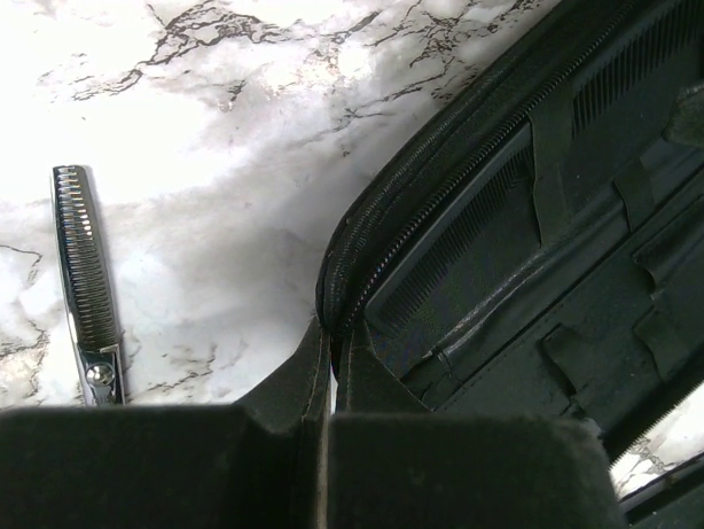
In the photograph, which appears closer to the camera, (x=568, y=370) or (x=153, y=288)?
(x=153, y=288)

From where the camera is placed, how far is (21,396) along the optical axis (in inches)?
6.06

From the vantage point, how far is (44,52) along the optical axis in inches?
5.24

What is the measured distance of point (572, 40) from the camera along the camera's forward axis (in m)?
0.149

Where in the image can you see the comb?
(439,235)

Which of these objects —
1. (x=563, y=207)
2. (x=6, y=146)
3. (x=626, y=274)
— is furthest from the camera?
(x=626, y=274)

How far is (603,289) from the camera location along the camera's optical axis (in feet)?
0.733

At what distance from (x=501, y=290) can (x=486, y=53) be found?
0.330 feet

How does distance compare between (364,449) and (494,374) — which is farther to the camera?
(494,374)

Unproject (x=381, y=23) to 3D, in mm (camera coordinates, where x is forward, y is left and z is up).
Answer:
(163, -11, 87)

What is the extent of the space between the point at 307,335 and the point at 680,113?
0.117 meters

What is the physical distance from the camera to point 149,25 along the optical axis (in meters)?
0.140

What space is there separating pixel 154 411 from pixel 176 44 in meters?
0.142

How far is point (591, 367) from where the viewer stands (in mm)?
233

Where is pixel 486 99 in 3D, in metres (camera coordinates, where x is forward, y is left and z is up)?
(0.141, -0.042, 0.052)

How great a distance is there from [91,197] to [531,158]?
5.86 inches

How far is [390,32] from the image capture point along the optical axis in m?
0.165

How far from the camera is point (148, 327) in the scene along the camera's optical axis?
6.40 inches
